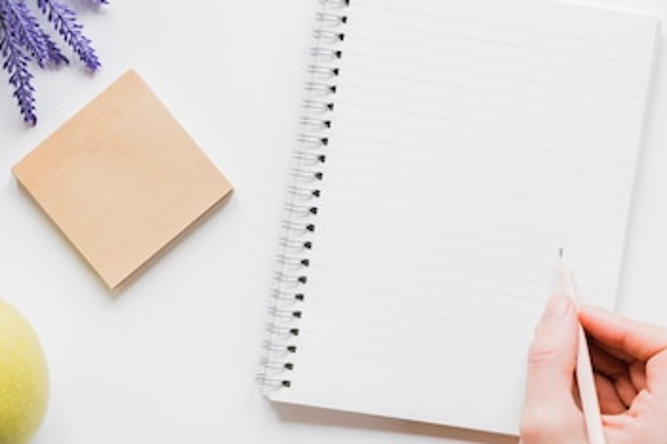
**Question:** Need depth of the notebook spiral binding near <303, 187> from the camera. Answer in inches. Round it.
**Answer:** Its depth is about 31 inches.

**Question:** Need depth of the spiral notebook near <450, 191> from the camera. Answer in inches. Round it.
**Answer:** Its depth is about 31 inches.

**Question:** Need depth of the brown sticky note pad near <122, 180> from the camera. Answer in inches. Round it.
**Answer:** Its depth is about 31 inches.

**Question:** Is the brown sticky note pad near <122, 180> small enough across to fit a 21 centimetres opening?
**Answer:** Yes.

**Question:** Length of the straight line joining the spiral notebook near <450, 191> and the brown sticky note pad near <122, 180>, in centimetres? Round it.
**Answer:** Somewhere around 16 centimetres.

